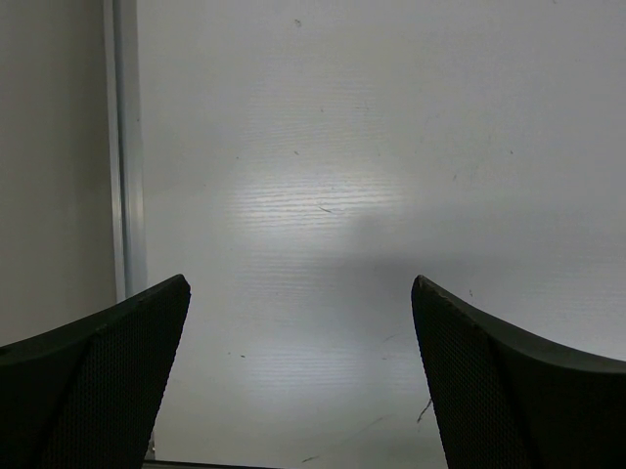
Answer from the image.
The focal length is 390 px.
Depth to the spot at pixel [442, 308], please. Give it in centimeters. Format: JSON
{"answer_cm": 11.1}
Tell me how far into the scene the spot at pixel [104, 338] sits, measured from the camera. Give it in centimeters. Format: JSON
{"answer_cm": 8.9}
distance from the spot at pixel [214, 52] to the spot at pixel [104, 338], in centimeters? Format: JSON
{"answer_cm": 32.7}
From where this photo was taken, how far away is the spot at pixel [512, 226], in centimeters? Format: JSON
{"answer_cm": 32.4}
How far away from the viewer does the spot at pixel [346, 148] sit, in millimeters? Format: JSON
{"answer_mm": 339}
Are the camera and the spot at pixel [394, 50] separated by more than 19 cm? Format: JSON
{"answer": true}
